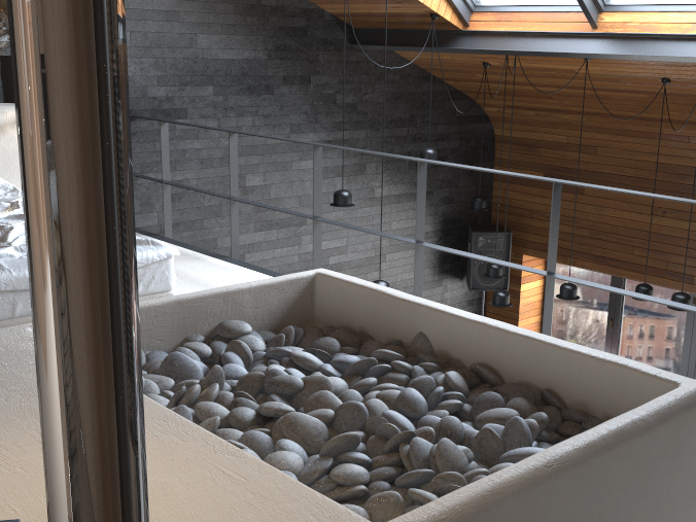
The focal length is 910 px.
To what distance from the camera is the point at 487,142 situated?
1044 cm

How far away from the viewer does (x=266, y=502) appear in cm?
195

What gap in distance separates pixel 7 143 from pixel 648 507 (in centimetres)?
438

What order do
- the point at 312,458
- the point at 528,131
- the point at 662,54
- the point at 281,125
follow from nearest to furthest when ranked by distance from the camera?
the point at 312,458 → the point at 662,54 → the point at 281,125 → the point at 528,131

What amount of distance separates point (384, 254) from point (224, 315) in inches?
240

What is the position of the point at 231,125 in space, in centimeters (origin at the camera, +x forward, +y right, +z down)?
(812, -102, -119)

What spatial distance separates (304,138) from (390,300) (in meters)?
5.30

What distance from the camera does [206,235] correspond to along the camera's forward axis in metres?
8.16

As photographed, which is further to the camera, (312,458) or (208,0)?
(208,0)

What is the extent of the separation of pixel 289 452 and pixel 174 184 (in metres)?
4.91

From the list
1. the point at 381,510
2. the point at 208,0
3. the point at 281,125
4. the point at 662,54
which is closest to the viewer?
the point at 381,510

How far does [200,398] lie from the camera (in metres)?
2.88

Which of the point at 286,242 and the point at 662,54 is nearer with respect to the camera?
the point at 662,54

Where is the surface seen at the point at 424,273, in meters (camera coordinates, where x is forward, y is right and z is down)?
(10.14, 0.86, 0.14)

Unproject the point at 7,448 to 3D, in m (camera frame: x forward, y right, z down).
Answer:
(2.21, -0.80, 0.45)

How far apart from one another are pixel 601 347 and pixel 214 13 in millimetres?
5674

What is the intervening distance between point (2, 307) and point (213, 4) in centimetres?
475

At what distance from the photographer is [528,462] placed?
2135 millimetres

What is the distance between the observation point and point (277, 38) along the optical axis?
8.27m

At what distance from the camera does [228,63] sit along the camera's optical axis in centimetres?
799

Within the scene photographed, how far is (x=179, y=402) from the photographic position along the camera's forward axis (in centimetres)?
288

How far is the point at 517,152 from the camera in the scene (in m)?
10.3

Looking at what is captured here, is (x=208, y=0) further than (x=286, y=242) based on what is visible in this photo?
No
